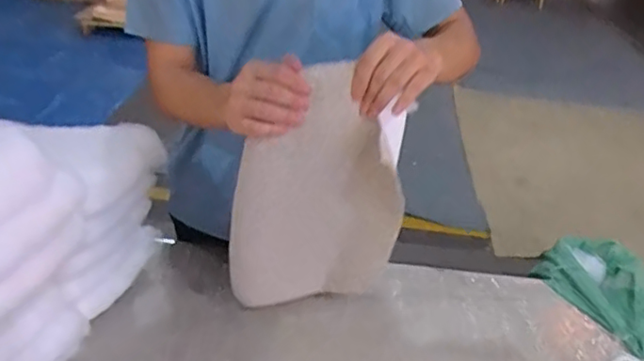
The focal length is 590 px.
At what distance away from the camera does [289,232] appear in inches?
32.05

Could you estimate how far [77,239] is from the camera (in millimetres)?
755

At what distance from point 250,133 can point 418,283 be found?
522 millimetres

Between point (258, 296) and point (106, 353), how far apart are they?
9.32 inches

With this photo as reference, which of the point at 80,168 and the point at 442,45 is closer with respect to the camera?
the point at 80,168

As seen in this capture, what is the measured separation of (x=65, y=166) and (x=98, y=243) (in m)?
0.193

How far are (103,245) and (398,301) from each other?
49.7 cm

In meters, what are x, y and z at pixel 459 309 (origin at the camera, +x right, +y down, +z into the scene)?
(0.240, 0.225, 1.023)

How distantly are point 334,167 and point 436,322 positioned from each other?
0.381m

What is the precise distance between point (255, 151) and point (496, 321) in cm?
55.0

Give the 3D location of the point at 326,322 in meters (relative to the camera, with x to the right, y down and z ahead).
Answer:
(0.007, 0.234, 0.963)

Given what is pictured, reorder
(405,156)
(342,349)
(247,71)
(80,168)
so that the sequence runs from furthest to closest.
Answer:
(405,156) → (342,349) → (80,168) → (247,71)

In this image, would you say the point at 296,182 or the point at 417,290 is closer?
the point at 296,182

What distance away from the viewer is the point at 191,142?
3.330 feet

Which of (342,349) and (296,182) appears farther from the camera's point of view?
(342,349)

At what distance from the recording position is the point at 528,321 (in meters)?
1.000

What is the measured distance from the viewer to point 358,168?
77.9 centimetres

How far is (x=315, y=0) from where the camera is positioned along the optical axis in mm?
875

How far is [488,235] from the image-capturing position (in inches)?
104.31

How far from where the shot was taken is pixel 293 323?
96.1 cm

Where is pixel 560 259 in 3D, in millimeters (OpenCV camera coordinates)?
(466, 155, 1149)

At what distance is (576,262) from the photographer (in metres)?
1.124

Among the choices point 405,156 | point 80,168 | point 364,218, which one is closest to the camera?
point 80,168
